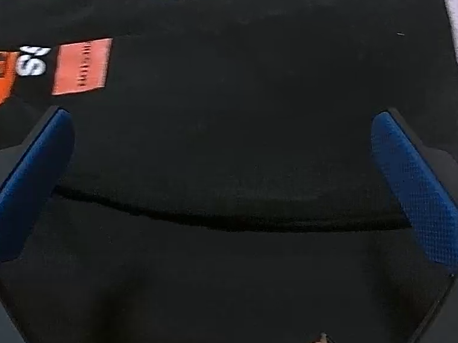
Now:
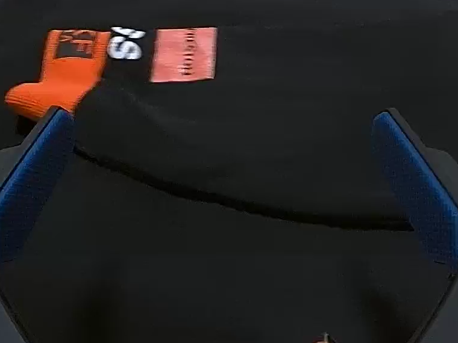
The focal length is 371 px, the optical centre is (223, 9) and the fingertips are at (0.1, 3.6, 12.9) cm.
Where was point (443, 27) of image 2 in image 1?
[343, 15]
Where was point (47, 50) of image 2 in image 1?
out of view
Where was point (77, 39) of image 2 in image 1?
out of view
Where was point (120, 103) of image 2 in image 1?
[20, 117]
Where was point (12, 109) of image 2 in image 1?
out of view
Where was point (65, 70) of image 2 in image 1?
out of view
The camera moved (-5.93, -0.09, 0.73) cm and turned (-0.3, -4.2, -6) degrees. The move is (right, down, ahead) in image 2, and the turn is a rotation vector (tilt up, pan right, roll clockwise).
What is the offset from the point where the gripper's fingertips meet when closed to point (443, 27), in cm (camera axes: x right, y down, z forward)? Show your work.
In image 1: (343, 15)
Lens distortion: too large to triangulate
Estimated depth ≈ 22.1 cm
Right of the camera ≈ 15.1 cm
Down from the camera ≈ 1.2 cm
From the fingertips = (right, down, depth) − fingertips = (15.1, 1.2, 22.1) − (0.1, 3.6, 12.9) = (15.0, -2.4, 9.2) cm
Between the fingers? no
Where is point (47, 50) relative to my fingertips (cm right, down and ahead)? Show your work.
In image 1: out of view, so can't triangulate
Estimated depth ≈ 24.6 cm
Right of the camera ≈ -12.7 cm
Down from the camera ≈ 2.9 cm
From the fingertips = (right, down, depth) − fingertips = (-12.7, 2.9, 24.6) − (0.1, 3.6, 12.9) = (-12.8, -0.7, 11.7) cm
Between the fingers? no
